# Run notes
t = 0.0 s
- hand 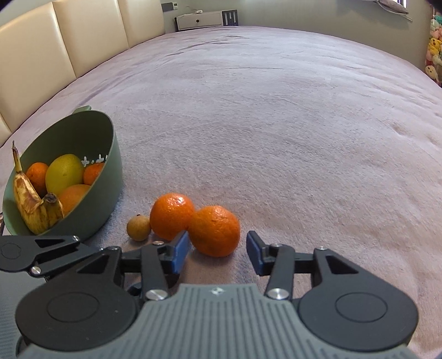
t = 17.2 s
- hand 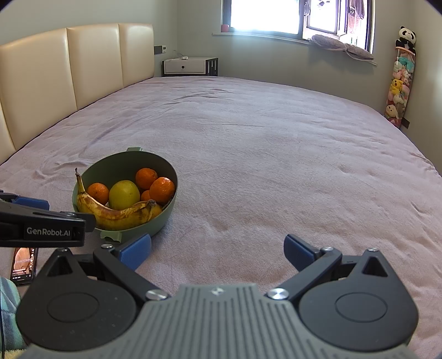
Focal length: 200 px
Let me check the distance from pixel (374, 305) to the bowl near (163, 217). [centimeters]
30 centimeters

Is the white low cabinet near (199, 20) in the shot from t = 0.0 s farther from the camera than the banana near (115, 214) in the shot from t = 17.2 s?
Yes

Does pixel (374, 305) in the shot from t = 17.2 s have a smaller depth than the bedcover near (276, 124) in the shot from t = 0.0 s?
Yes

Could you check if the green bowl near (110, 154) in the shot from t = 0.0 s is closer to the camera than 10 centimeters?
No

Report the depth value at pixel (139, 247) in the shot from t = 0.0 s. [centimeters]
20 centimeters

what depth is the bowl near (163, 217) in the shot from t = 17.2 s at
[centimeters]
32 centimeters

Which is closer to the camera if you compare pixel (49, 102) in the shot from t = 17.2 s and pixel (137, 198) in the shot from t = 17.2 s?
Pixel (137, 198) in the shot from t = 17.2 s

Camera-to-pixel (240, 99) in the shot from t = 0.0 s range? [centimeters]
36 centimeters

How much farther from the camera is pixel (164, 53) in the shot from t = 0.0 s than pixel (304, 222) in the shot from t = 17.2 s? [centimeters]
39 centimeters

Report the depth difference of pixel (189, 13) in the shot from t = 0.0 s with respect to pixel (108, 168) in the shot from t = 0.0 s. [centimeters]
142 centimeters

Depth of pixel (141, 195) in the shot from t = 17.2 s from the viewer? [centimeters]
38 centimeters

